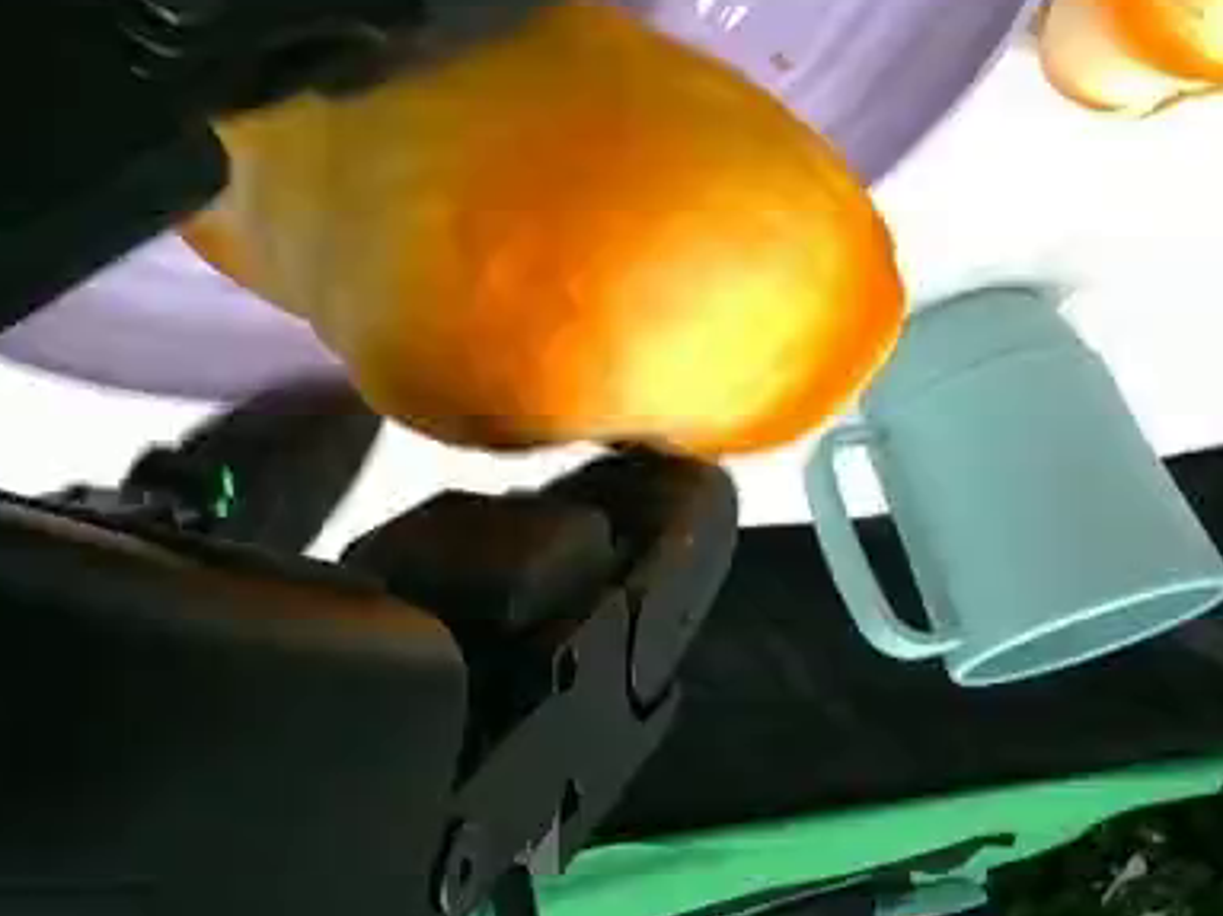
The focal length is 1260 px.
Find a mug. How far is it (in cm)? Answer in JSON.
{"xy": [1052, 537], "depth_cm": 32.6}
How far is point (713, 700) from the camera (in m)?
0.797
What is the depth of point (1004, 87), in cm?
27.2
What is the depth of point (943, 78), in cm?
22.8
